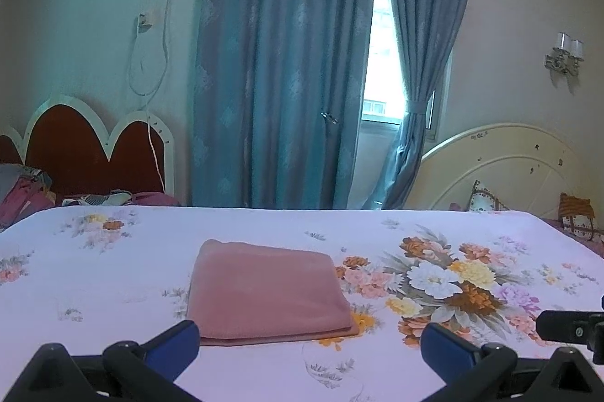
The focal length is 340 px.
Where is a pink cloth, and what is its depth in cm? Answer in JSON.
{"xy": [269, 297], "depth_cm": 54.6}
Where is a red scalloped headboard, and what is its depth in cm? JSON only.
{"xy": [90, 153], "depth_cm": 160.0}
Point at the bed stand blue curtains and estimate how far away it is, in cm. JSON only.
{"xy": [283, 71], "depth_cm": 154.3}
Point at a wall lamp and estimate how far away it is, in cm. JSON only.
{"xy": [564, 55], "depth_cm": 150.1}
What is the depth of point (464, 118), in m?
1.773
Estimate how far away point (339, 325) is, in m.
0.500
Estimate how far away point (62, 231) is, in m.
0.714
